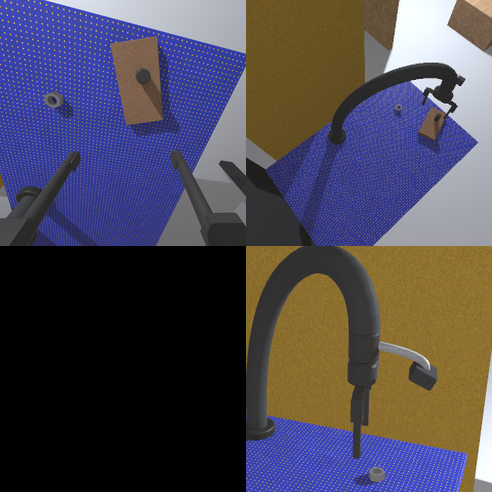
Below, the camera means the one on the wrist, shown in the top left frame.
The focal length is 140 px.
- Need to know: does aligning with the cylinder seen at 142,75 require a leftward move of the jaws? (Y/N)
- N
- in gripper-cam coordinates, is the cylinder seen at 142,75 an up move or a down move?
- In the picture, up.
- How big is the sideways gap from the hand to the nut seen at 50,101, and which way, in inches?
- I'd say 7.2 inches left.
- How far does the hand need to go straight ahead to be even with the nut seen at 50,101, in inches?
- 7.4 inches in the pointing direction.
